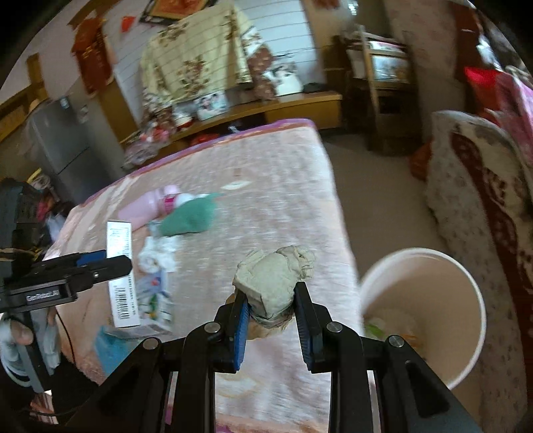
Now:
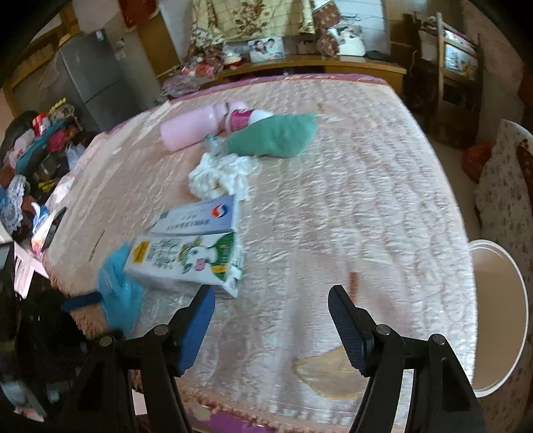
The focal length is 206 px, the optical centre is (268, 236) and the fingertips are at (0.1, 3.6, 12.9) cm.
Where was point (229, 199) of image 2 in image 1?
[161, 272]
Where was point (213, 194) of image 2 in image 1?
[152, 269]
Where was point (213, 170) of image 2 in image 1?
[151, 251]
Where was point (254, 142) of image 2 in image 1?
[176, 225]
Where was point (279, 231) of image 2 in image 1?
[193, 290]
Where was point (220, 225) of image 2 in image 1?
[156, 291]
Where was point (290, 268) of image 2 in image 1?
[198, 315]
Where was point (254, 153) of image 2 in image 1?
[178, 233]
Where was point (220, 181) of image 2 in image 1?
[156, 260]
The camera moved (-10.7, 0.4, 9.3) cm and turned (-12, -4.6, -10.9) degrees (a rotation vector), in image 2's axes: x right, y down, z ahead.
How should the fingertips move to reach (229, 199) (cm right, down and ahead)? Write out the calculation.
Same point in image 1: (161, 272)
Lens distortion: too large to triangulate
Depth ≈ 21.9 cm
Right of the camera = (x - centre x) × depth / focal length = (229 - 268) × 21.9 / 206 = -4.1 cm
Down from the camera = (y - centre y) × depth / focal length = (199 - 236) × 21.9 / 206 = -3.9 cm
Offset = (right, down, depth) - fingertips = (-4.1, -3.9, 21.9) - (0.1, 3.6, 12.9) = (-4.2, -7.5, 9.0) cm
Is that point where the fingertips would close? no
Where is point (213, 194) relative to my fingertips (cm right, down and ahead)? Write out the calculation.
Same point in image 1: (152, 269)
Lens distortion: too large to triangulate
Depth ≈ 23.4 cm
Right of the camera ≈ -6.5 cm
Down from the camera ≈ -5.0 cm
Offset = (right, down, depth) - fingertips = (-6.5, -5.0, 23.4) - (0.1, 3.6, 12.9) = (-6.6, -8.6, 10.5) cm
Is that point where the fingertips would close? no
